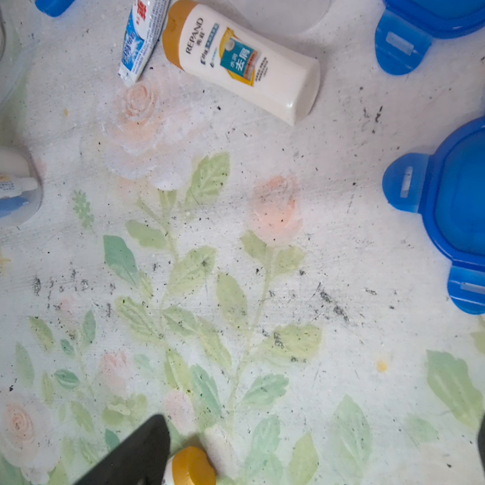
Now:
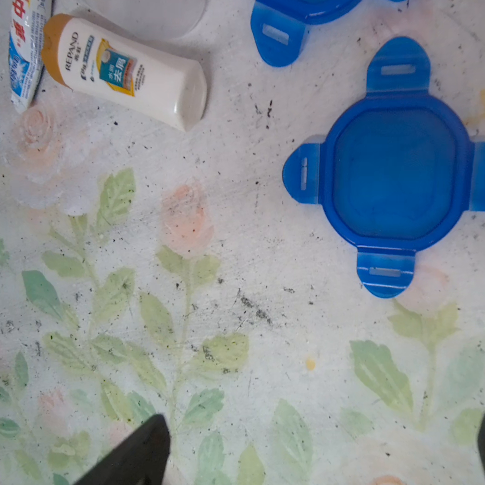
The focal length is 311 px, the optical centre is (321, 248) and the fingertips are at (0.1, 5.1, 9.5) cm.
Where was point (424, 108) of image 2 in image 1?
out of view
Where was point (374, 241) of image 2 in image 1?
[471, 257]
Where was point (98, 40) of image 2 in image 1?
[223, 29]
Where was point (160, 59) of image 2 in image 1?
[284, 54]
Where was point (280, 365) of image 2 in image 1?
[350, 363]
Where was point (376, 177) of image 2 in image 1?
[482, 196]
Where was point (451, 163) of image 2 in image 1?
out of view
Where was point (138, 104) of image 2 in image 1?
[252, 94]
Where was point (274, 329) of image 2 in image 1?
[349, 327]
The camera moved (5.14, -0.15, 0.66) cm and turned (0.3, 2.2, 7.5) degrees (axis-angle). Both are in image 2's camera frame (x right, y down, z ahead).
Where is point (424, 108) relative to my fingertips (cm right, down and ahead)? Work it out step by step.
In image 1: out of view, so can't triangulate
Depth by eye ≈ 16.9 cm
Right of the camera ≈ 5.6 cm
Down from the camera ≈ -7.1 cm
From the fingertips = (right, down, depth) − fingertips = (5.6, -7.1, 16.9) − (0.1, 5.1, 9.5) = (5.5, -12.2, 7.4) cm
Between the fingers? no
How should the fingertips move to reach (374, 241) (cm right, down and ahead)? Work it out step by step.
In image 1: (471, 257)
Lens distortion: small
With the camera's turn undone = (471, 257) rotated by (-0.3, -2.2, -7.5) degrees = (457, 240)
Parallax in x = 457 − 374 = 83 px
Pixels from centre = 457 − 321 = 136 px
Depth = (focal length × move right − pixels from centre × move ahead) / parallax = (311 × 5.14 − 136 × 0.66) / 83 = (1598.54 − 89.76) / 83 = 1508.78 / 83 = 18.2 cm
Right of the camera = (x − centre x) × depth / focal length = (374 − 321) × 18.2 / 311 = 3.1 cm
Down from the camera = (y − centre y) × depth / focal length = (241 − 248) × 18.2 / 311 = -0.4 cm
From the fingertips = (right, down, depth) − fingertips = (3.1, -0.4, 18.2) − (0.1, 5.1, 9.5) = (3.0, -5.5, 8.7) cm
Between the fingers? no
